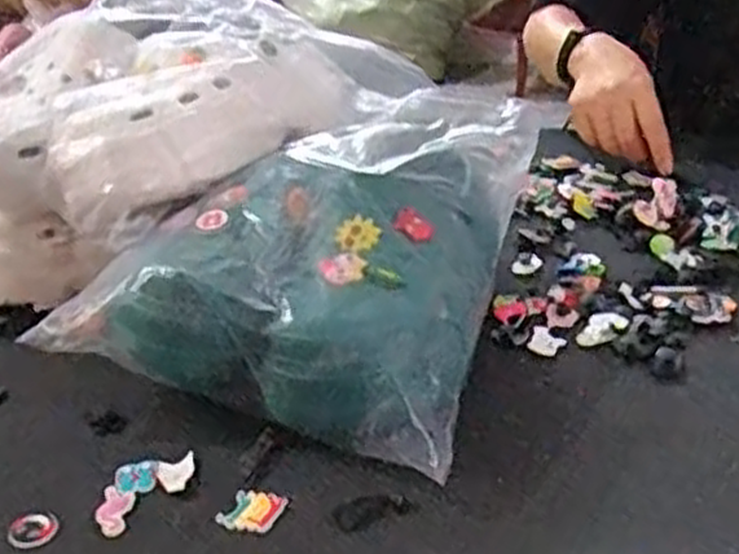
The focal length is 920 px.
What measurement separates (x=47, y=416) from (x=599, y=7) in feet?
2.595

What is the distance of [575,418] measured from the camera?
0.558 m

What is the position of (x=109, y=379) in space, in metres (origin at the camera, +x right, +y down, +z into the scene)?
(-0.171, 0.068, 0.600)

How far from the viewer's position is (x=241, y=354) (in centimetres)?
54.3

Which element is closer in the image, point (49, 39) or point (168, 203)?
point (168, 203)

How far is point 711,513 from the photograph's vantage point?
482 millimetres

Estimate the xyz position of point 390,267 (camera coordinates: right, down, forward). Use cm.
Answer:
(1.2, -0.6, 55.4)

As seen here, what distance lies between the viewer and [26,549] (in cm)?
49.9

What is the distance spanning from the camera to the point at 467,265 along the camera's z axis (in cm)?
60.3

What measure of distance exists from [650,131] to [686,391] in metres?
0.337

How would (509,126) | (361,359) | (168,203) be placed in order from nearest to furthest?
(361,359)
(168,203)
(509,126)

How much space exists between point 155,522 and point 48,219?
29.4 centimetres

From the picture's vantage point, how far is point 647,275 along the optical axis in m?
0.705

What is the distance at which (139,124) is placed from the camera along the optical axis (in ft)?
1.994

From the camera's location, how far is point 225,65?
2.153 ft

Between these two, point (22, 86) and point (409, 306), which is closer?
point (409, 306)

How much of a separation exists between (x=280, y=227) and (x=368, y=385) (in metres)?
0.127

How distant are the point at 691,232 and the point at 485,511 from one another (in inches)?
14.29

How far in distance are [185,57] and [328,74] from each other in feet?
0.405

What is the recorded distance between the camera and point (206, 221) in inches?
22.95

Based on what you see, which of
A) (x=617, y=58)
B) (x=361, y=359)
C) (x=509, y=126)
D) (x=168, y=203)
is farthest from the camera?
(x=617, y=58)

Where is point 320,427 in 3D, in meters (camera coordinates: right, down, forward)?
(-0.029, 0.087, 0.532)

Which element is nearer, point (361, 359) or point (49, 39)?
point (361, 359)
